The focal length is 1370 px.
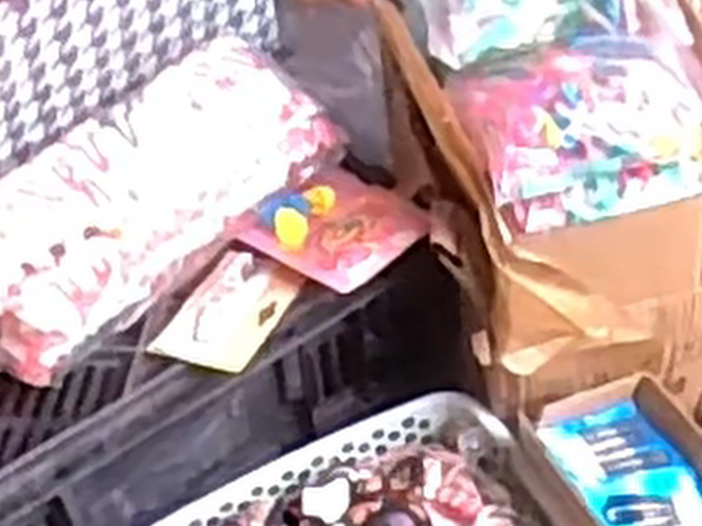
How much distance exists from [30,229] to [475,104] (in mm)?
248

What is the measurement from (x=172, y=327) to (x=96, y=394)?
0.056 meters

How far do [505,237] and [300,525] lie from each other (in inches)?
8.60

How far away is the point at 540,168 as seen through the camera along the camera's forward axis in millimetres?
736

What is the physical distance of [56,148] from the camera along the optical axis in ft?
2.640

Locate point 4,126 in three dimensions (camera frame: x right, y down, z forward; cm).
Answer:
(-19.1, -7.6, 80.6)

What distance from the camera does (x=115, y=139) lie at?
801mm

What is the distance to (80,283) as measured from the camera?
753 millimetres

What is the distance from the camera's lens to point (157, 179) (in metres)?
0.784

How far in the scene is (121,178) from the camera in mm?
779

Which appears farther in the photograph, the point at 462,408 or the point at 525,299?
the point at 462,408

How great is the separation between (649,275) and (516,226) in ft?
0.288

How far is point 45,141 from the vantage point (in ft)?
2.723

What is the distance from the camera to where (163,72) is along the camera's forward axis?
0.841 meters

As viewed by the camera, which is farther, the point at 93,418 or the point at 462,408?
the point at 462,408

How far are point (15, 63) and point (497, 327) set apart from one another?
0.296 metres

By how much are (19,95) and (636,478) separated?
412 millimetres

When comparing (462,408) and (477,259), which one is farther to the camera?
(462,408)

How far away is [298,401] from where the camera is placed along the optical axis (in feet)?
2.845

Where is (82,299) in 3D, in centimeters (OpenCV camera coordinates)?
(-13.9, 2.0, 75.1)

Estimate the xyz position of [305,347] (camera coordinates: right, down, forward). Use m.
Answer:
(-0.027, 0.052, 0.852)
